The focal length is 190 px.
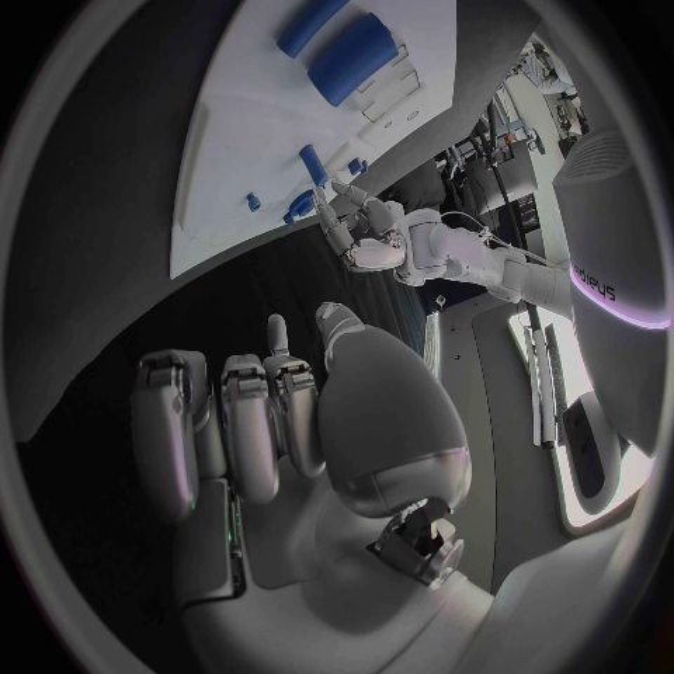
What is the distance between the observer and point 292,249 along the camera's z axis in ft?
2.491

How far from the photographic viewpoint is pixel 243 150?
110 millimetres

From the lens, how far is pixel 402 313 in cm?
232.6

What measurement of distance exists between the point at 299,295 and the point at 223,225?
556 mm

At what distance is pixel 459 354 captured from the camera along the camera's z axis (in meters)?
2.605

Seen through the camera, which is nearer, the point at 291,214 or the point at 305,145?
the point at 305,145

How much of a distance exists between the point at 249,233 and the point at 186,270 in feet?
0.381

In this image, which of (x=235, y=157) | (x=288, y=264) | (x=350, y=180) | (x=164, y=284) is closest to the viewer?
(x=235, y=157)

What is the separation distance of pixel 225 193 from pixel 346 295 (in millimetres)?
990

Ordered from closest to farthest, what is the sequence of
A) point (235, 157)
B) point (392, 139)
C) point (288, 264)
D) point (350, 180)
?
point (235, 157), point (392, 139), point (350, 180), point (288, 264)

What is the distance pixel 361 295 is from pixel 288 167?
1159 mm

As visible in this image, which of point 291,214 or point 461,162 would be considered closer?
point 291,214

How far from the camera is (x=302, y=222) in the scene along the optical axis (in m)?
0.465

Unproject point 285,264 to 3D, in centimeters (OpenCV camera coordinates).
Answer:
(-18.5, -22.7, 70.9)

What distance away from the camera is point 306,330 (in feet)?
2.518

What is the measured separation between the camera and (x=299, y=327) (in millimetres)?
734

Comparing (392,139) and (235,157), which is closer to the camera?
(235,157)

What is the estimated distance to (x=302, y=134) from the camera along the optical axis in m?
0.138

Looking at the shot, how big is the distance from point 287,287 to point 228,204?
0.551m

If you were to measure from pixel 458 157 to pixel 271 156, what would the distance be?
1724 mm

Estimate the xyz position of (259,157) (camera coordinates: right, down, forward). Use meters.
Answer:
(-0.065, -0.126, 0.130)

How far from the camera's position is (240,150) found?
0.108m

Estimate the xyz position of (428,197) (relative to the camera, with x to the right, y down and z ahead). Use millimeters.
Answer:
(706, -817, 1135)
